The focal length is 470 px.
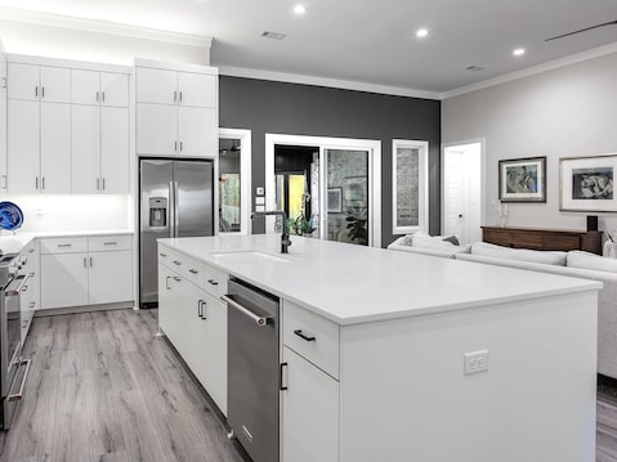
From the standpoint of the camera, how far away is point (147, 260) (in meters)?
5.07

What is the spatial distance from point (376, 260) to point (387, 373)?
3.97ft

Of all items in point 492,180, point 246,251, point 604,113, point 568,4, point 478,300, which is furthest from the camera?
point 492,180

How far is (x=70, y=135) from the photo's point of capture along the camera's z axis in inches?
191

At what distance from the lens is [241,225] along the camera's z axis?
652cm

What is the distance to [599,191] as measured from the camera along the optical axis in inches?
243

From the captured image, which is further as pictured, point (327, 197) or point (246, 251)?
point (327, 197)

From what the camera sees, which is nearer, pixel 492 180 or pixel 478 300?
pixel 478 300

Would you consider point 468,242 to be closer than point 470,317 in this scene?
No

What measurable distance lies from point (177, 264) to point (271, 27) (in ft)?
10.4

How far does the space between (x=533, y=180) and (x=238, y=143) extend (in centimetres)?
426

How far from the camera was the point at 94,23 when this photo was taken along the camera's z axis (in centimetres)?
490

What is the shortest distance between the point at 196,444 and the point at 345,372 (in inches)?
51.4

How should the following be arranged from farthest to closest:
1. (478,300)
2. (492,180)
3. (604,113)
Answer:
(492,180)
(604,113)
(478,300)

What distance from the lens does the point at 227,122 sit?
21.3 ft

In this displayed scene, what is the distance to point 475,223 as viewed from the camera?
28.7 ft

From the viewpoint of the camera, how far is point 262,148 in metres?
6.74

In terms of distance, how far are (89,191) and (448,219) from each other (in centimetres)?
620

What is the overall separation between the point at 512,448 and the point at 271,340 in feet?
3.02

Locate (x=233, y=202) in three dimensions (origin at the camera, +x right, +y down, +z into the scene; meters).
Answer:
(-1.06, -0.40, 6.48)

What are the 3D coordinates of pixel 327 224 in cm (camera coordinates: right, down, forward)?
(30, -11, 766)

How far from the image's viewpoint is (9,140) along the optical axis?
455cm

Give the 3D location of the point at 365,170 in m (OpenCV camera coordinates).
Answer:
(0.93, -1.01, 7.85)
